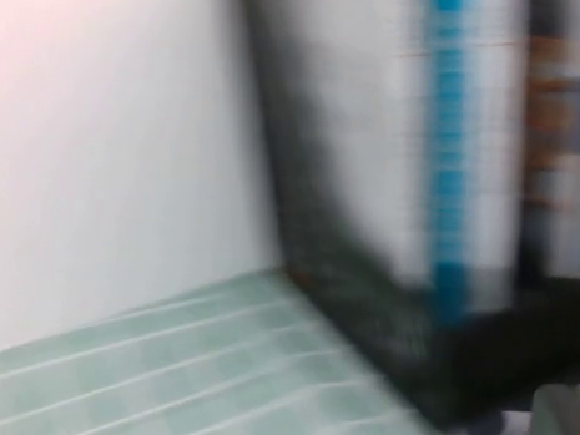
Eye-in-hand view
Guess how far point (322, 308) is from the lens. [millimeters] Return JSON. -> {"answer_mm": 550}
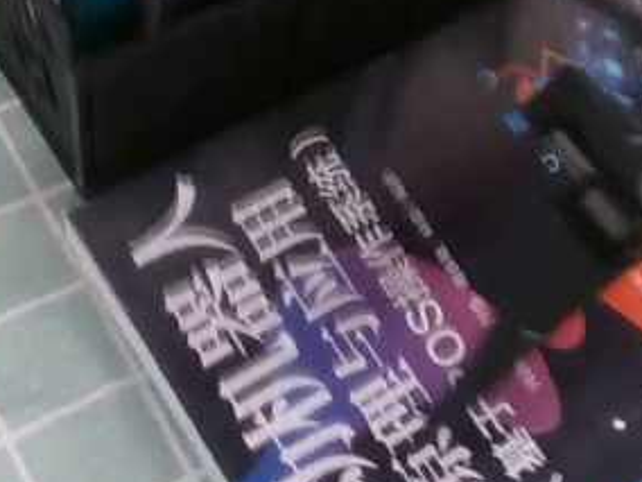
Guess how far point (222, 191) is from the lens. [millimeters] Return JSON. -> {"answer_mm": 474}
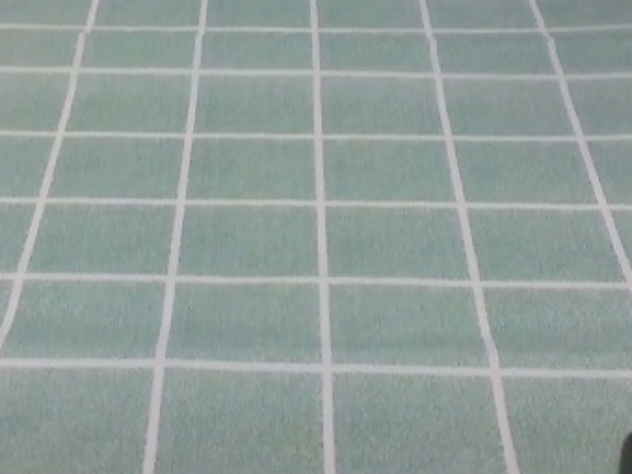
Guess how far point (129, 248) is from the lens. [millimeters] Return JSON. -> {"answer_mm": 347}
